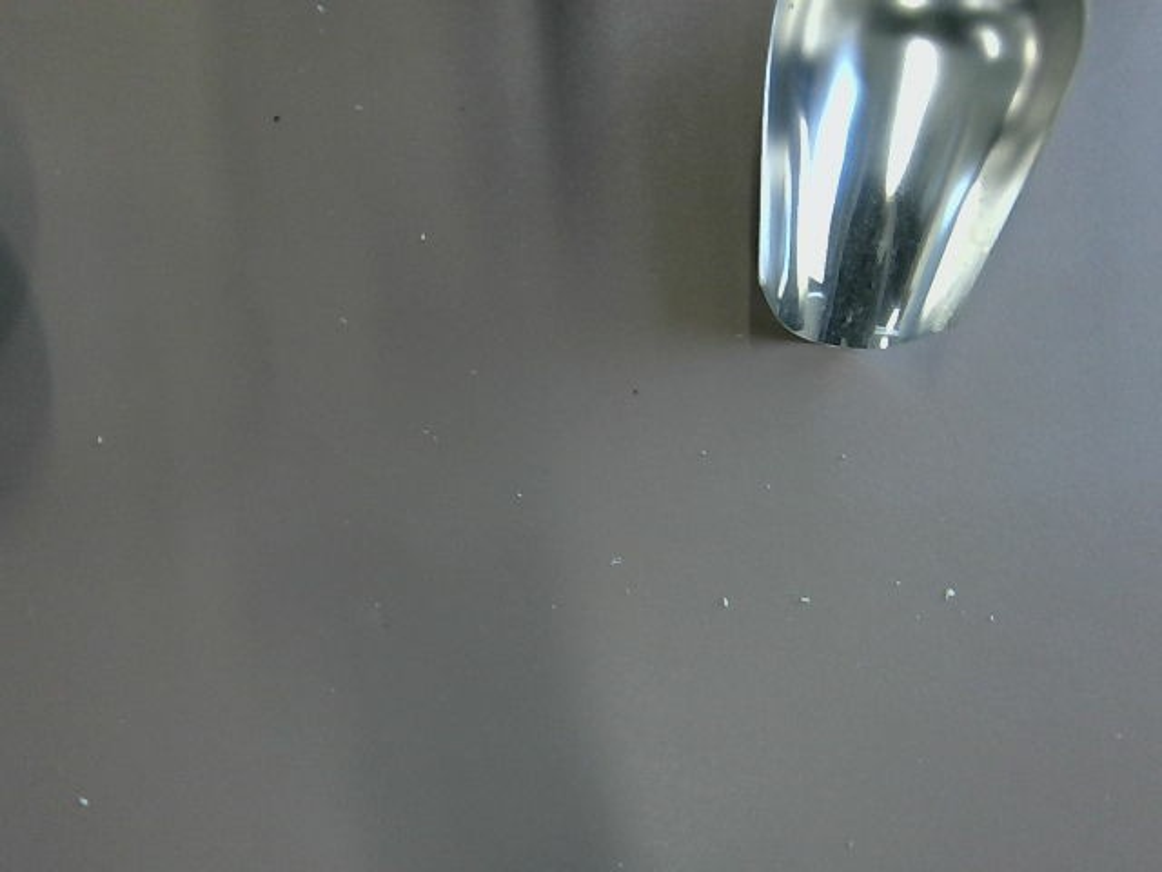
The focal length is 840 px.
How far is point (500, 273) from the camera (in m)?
0.314
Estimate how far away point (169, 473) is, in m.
0.318
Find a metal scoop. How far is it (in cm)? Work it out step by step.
Pixel: (910, 113)
Endpoints: (763, 167), (1026, 175)
Span in pixels = √((1026 - 763)² + (175 - 167)²) = 263 px
True span ≈ 8.7 cm
Depth = focal length × true span / span in pixels = 840 × 8.7 / 263 = 27.8 cm
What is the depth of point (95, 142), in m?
0.317
